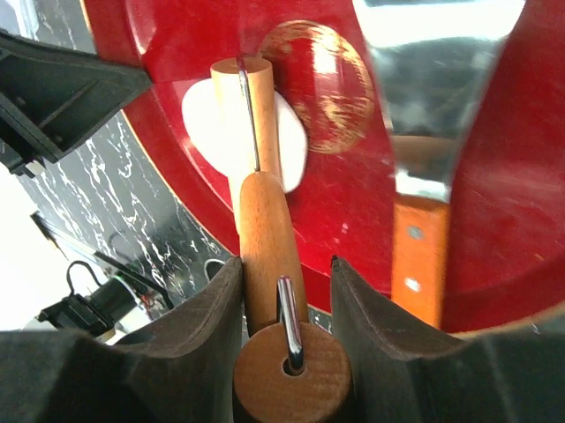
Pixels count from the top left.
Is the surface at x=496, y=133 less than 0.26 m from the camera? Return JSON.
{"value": true}
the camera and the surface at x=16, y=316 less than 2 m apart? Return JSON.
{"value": true}
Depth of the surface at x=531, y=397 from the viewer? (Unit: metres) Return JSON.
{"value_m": 0.030}
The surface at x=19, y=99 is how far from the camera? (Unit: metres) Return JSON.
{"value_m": 0.229}
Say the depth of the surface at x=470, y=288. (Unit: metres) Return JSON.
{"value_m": 0.208}
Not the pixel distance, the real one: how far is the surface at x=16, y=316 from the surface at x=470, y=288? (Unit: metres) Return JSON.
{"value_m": 0.906}
